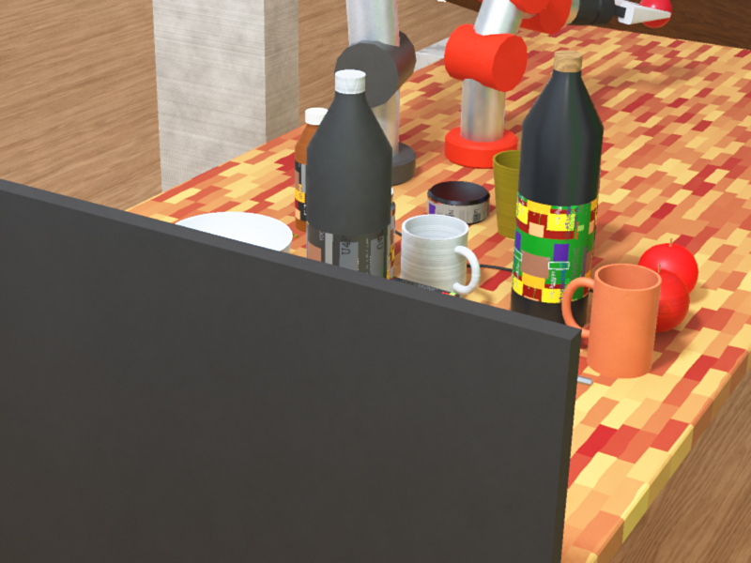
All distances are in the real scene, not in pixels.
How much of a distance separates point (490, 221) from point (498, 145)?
216mm

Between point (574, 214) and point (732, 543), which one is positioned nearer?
point (574, 214)

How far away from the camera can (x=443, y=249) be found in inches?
62.29

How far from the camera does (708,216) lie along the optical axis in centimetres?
188.4

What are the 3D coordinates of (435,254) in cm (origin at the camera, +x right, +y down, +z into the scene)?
(6.9, -3.1, 158.4)

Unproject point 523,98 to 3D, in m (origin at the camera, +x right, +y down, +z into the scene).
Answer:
(0.254, -0.315, 2.368)

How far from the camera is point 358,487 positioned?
1101mm

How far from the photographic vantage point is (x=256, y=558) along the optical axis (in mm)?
1191

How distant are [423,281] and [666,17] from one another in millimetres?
920

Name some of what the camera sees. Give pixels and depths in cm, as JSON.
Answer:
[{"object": "mug", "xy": [438, 254], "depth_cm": 158.4}, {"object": "bottle", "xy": [557, 195], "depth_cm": 147.8}]

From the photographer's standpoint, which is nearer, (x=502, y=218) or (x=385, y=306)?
(x=385, y=306)

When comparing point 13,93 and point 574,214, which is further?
point 13,93

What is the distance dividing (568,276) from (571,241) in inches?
1.64

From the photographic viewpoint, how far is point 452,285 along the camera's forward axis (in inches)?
63.30

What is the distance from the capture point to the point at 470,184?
6.169 feet

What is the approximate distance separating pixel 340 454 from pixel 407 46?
0.977 m

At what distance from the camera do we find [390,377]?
104.3cm

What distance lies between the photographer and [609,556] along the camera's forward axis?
120.7cm
